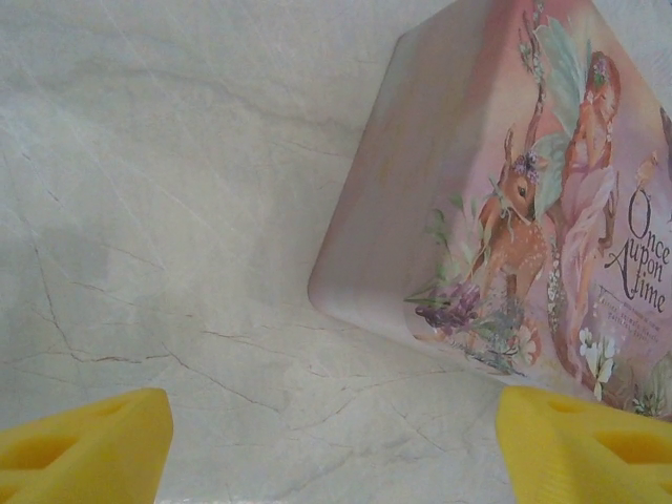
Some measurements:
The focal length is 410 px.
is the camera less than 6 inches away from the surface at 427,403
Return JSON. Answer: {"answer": false}
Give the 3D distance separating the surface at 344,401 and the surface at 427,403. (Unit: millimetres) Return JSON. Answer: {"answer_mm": 63}
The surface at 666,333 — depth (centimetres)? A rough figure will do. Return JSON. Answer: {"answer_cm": 24}
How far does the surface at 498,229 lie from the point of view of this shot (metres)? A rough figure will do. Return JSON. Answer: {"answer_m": 0.15}
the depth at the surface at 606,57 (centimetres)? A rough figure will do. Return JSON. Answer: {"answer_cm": 20}
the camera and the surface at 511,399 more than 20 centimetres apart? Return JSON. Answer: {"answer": false}
